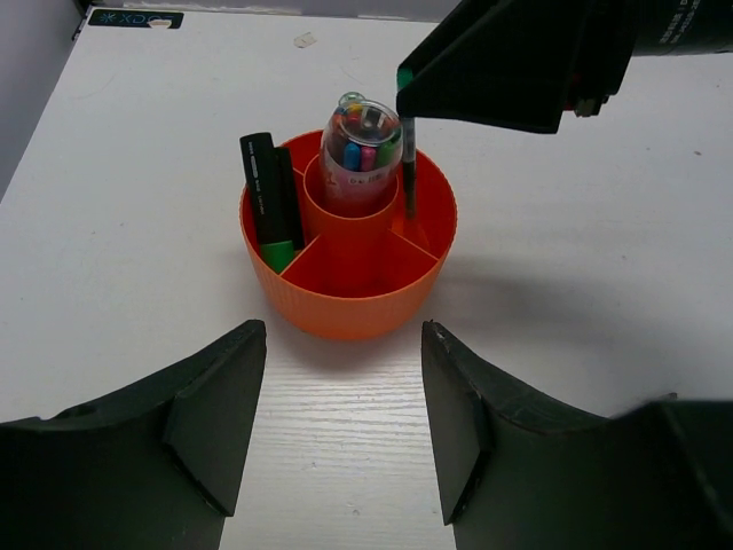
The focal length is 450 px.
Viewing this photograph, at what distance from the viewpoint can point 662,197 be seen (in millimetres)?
453

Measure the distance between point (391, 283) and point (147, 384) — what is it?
27.0cm

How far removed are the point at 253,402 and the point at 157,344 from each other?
255mm

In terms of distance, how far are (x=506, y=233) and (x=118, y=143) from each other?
397 mm

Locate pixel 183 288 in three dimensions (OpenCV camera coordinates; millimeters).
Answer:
(-147, 7, 378)

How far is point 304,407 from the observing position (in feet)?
1.10

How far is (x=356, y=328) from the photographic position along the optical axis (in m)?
0.31

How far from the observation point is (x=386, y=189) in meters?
0.28

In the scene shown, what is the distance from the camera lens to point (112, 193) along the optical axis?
424mm

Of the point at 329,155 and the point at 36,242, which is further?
the point at 36,242

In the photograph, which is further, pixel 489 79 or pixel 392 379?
pixel 392 379

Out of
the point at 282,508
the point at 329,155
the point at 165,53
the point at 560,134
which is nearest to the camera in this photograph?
the point at 329,155

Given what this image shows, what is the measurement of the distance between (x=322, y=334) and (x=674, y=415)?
30.3 centimetres

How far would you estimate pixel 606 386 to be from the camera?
0.35 metres

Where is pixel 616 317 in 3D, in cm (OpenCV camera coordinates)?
(22.2, 3.3, 38.3)

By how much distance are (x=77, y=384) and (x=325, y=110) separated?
35.2cm

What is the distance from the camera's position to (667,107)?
0.52 metres

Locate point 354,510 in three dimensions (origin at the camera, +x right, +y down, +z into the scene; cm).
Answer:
(-0.2, 15.7, 30.3)

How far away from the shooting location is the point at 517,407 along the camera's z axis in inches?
3.05

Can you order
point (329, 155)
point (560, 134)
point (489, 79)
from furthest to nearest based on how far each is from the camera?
1. point (560, 134)
2. point (329, 155)
3. point (489, 79)

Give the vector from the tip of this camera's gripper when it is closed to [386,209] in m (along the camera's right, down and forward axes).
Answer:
(0.023, -0.060, 0.131)

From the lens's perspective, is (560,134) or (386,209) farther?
(560,134)

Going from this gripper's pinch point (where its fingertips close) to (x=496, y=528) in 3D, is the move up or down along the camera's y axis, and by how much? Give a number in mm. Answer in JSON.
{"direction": "down", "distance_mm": 24}

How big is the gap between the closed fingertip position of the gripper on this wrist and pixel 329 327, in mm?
168

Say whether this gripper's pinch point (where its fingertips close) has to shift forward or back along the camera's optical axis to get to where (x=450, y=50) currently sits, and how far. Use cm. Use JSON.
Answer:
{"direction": "forward", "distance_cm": 5.8}

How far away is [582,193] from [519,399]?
1.414 ft

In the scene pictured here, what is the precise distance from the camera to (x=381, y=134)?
10.04 inches
